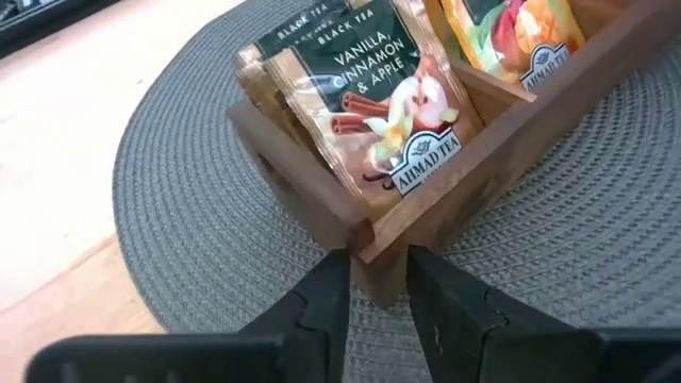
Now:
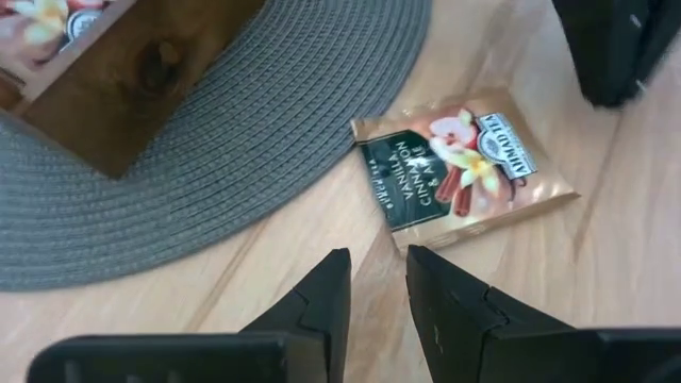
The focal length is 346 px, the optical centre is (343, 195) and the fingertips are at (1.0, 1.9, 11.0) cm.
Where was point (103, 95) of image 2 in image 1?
[428, 232]
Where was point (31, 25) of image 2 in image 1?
[377, 142]
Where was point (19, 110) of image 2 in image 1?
[369, 256]
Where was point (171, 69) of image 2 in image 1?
[483, 201]
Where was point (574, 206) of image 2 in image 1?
out of view
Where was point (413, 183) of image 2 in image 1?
out of view
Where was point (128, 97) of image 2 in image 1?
[441, 231]
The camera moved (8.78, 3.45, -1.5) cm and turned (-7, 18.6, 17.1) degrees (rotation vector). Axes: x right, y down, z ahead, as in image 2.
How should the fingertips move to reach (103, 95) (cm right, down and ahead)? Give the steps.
Same point in image 1: (428, 232)
Lens distortion: small
Without the rotation = (428, 232) rotated by (7, -18.6, -17.1) degrees = (316, 180)
Shift in x = 316 − 103 = 213 px
Pixels from centre = 316 − 343 = -27 px
Depth = (focal length × move right − pixels from centre × move ahead) ÷ shift = (346 × 8.78 − (-27) × (-1.5)) ÷ 213 = (3037.88 − 40.5) ÷ 213 = 2997.38 ÷ 213 = 14.1 cm
Right of the camera = (x − centre x) × depth ÷ focal length = (103 − 343) × 14.1 ÷ 346 = -9.8 cm
Down from the camera = (y − centre y) × depth ÷ focal length = (95 − 195) × 14.1 ÷ 346 = -4.1 cm
From the fingertips = (right, down, depth) − fingertips = (-9.8, -4.1, 14.1) − (1.0, 1.9, 11.0) = (-10.8, -6.0, 3.1) cm
Between the fingers? no
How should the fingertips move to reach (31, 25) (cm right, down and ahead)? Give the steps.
Same point in image 1: (377, 142)
Lens distortion: small
Without the rotation = (377, 142) rotated by (7, -18.6, -17.1) degrees = (239, 105)
Shift in x = 239 − 31 = 208 px
Pixels from centre = 239 − 343 = -104 px
Depth = (focal length × move right − pixels from centre × move ahead) ÷ shift = (346 × 8.78 − (-104) × (-1.5)) ÷ 208 = (3037.88 − 156) ÷ 208 = 2881.88 ÷ 208 = 13.9 cm
Right of the camera ≈ -12.7 cm
Down from the camera ≈ -7.0 cm
From the fingertips = (right, down, depth) − fingertips = (-12.7, -7.0, 13.9) − (1.0, 1.9, 11.0) = (-13.7, -8.9, 2.9) cm
Between the fingers? no
